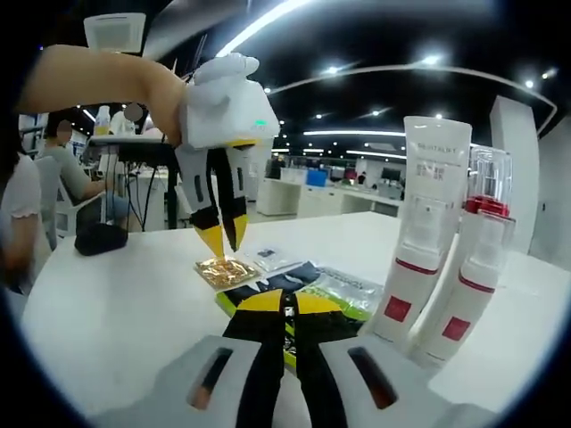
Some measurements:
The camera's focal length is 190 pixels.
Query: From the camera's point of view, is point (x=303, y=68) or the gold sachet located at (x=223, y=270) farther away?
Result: Farther: point (x=303, y=68)
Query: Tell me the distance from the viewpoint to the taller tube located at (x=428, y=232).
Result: About 9.0 cm.
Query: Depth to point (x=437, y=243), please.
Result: It's about 8.6 cm away.
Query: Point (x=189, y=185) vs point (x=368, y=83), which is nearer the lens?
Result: Point (x=189, y=185) is in front.
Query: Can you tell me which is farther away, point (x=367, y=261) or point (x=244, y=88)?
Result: Point (x=367, y=261).
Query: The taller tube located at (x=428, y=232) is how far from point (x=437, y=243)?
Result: 1.0 cm or so.
